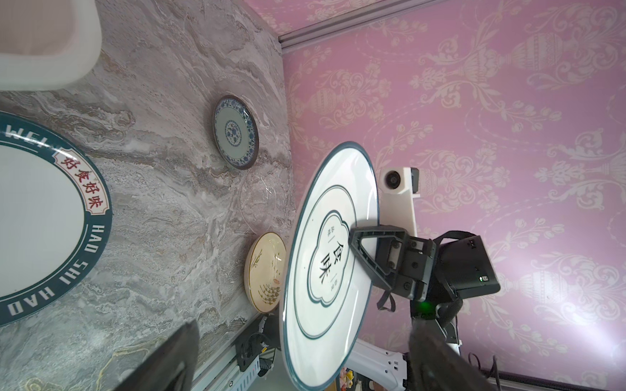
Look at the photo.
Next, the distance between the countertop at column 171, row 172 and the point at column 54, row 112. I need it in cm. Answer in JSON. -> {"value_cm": 14.8}
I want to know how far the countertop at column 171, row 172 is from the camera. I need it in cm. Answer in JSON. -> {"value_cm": 38.5}
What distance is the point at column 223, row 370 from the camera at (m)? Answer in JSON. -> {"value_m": 0.467}
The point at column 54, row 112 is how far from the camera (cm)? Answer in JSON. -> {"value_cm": 25.9}
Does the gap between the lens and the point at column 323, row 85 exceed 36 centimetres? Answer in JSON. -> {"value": true}
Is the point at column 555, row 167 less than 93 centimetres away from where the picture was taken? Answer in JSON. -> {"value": true}
